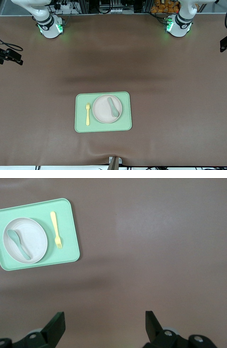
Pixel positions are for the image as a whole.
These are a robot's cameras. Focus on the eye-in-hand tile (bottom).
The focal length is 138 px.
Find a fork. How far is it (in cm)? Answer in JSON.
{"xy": [56, 229], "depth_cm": 58.4}
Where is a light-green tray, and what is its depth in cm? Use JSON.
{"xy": [69, 245], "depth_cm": 59.6}
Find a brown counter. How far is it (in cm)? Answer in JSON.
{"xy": [149, 249], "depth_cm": 57.7}
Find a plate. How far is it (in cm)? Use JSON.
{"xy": [33, 241], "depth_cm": 60.1}
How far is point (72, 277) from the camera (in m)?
0.625
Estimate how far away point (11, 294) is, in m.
0.664
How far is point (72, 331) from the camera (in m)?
0.679
